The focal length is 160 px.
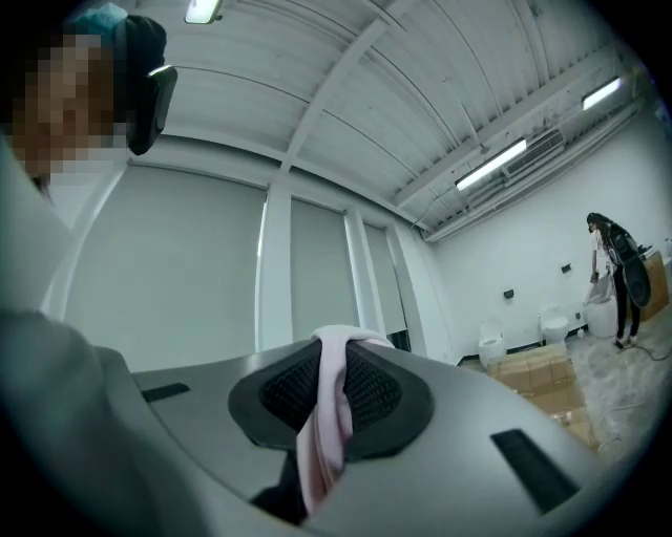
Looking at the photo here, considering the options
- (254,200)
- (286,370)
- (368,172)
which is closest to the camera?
(286,370)

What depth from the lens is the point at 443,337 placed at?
6.672ft

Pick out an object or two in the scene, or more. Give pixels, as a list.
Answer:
- cloth (327, 421)

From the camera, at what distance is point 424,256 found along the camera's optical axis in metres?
2.647

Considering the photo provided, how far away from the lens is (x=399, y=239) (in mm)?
2309

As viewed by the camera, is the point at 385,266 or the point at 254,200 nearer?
the point at 254,200

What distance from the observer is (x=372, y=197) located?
2037mm

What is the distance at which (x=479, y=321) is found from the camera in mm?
2145

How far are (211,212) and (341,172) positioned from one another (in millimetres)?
1520

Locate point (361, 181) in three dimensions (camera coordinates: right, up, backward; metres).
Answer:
(0.331, 1.144, -2.006)

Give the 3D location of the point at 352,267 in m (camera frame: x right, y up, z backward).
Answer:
(0.165, -0.027, -1.761)

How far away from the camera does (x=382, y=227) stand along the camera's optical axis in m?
2.508

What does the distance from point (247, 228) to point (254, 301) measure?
0.649 meters

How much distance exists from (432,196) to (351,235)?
1.653 meters

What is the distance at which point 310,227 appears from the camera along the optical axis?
1649 millimetres

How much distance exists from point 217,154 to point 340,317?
1.937 metres

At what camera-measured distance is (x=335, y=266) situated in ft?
5.370

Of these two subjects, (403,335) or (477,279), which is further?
(477,279)
